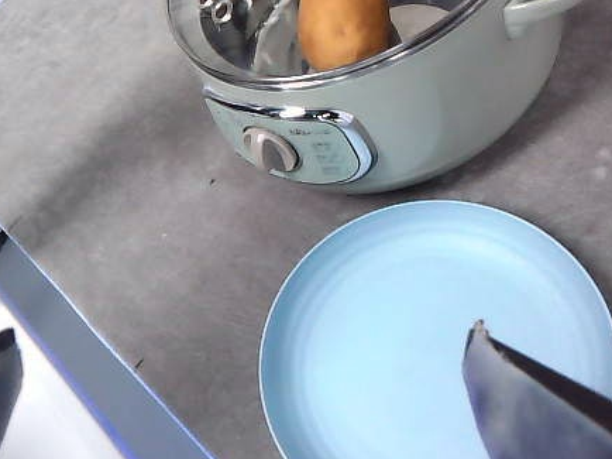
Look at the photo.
What's the approach-axis offset to the potato from the fingertips? No need to be exact.
Answer: approx. 12 inches
Determine whether the blue plate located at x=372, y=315 is within 5 inches of the end-effector fingertips.
Answer: no
aligned with the potato within 1 inch?
Answer: no
